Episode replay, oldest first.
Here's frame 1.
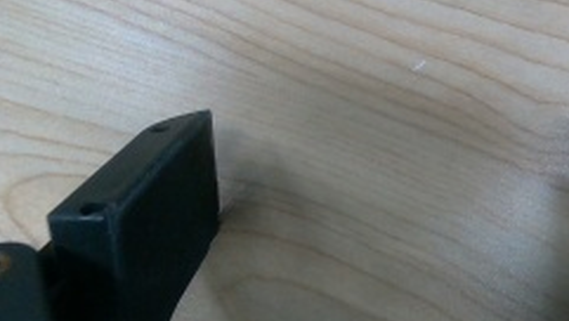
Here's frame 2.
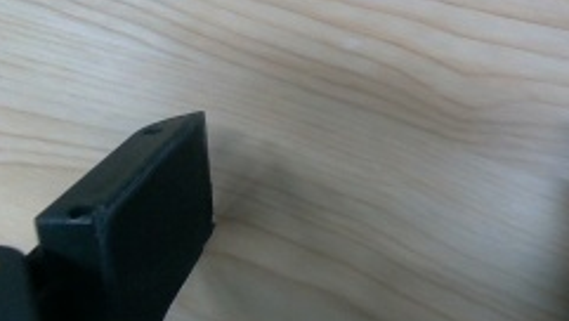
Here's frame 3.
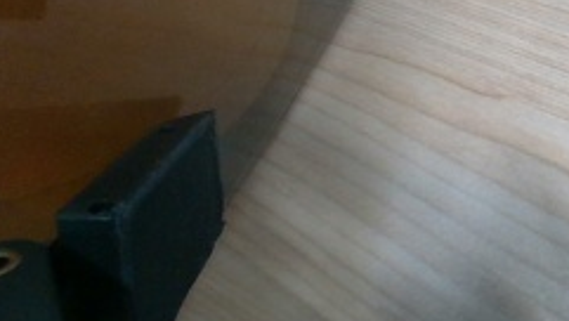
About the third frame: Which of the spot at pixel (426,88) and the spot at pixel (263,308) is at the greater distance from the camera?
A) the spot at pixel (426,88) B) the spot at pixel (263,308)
A
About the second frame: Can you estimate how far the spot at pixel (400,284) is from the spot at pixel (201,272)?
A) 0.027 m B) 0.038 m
B
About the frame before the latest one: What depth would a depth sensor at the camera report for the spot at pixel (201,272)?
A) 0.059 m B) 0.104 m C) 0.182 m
B
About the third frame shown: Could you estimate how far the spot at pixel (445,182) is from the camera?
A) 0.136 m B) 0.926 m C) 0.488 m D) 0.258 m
A
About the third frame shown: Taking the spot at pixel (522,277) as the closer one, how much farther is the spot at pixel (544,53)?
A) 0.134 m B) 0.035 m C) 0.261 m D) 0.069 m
B
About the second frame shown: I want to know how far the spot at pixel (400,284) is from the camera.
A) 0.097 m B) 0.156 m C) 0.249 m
A
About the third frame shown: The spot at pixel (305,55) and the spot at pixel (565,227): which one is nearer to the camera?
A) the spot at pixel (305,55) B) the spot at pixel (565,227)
B
